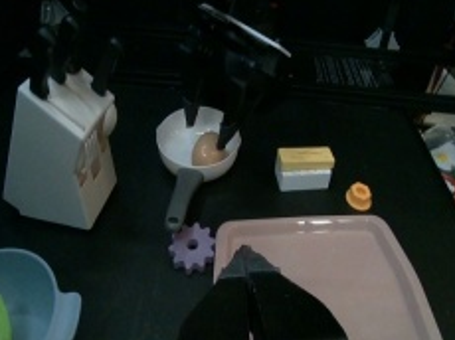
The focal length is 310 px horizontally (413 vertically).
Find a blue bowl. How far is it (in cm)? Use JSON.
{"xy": [30, 315], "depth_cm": 28.4}
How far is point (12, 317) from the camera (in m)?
0.283
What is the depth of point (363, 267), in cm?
34.5
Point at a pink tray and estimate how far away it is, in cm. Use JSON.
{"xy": [349, 289], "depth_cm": 32.8}
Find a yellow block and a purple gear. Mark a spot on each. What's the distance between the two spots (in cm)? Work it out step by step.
Yellow block: pixel (305, 163), depth ≈ 40.1 cm
Purple gear: pixel (192, 252), depth ≈ 34.0 cm
Offset in the image plane ≈ 15.9 cm
Depth offset = 40.1 - 34.0 = 6.1 cm
Total distance = √(offset in the image plane² + depth offset²) = √(15.9² + 6.1²) = 17.0 cm
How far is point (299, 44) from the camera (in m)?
0.670
